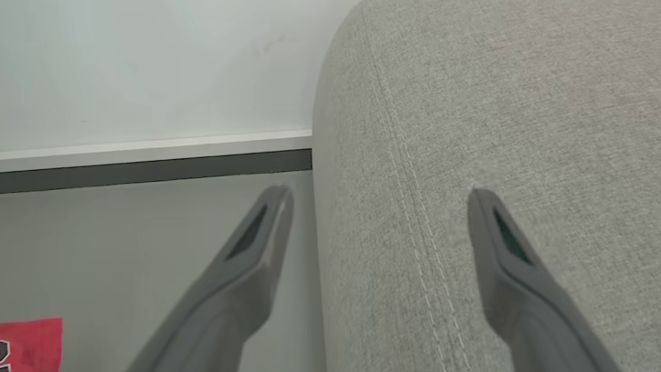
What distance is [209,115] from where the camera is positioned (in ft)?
1.956

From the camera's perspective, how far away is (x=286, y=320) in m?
0.514

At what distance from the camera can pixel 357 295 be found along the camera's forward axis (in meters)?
0.203

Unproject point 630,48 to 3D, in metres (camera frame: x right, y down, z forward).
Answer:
(0.157, -0.073, 0.215)

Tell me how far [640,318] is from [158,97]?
1.839 feet

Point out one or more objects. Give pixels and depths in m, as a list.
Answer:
- dark baseboard (58, 176): 0.643 m

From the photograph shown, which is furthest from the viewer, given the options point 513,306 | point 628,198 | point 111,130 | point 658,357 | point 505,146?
point 111,130

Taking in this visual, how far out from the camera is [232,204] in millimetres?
639

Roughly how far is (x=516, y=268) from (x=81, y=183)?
0.692 m

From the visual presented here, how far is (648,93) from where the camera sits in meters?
0.189

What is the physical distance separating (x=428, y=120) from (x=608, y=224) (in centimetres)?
9.8

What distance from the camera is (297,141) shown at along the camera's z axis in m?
0.623

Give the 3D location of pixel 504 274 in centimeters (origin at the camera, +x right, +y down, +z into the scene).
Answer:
(3.1, 1.6, 7.7)

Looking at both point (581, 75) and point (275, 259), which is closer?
point (275, 259)

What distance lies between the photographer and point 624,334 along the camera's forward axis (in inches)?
4.97

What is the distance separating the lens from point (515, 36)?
0.792 ft

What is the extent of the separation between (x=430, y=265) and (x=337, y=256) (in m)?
0.075

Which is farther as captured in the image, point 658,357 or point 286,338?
point 286,338
